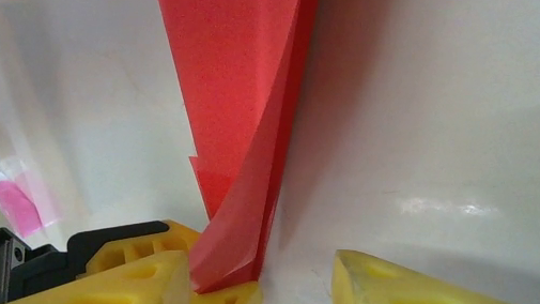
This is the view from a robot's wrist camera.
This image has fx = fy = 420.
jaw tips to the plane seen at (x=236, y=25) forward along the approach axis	6 centimetres.
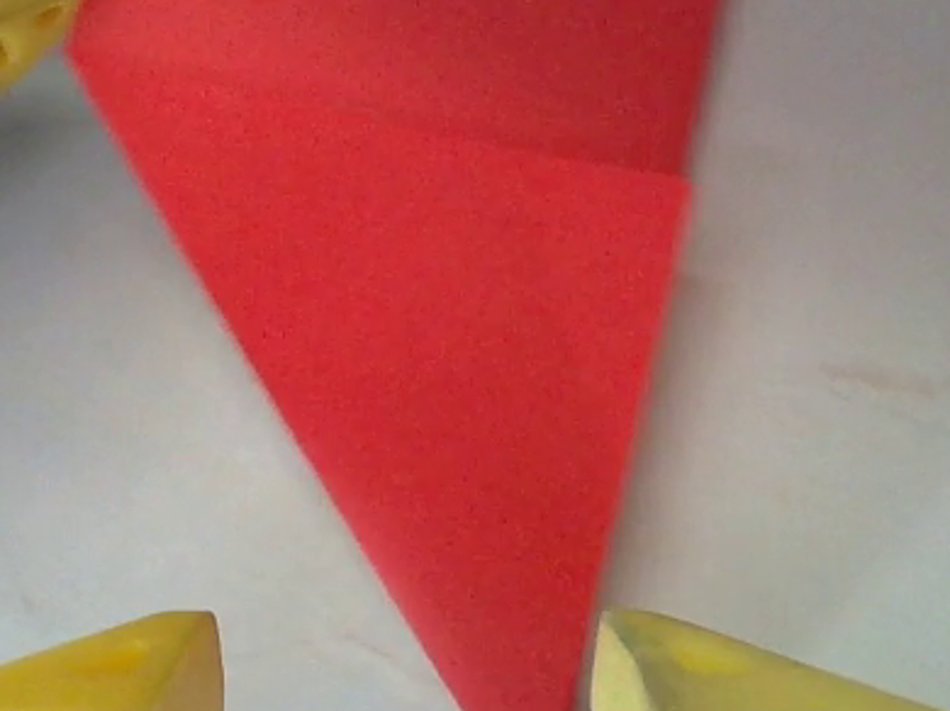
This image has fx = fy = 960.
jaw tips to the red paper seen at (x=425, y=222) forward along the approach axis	7 centimetres.
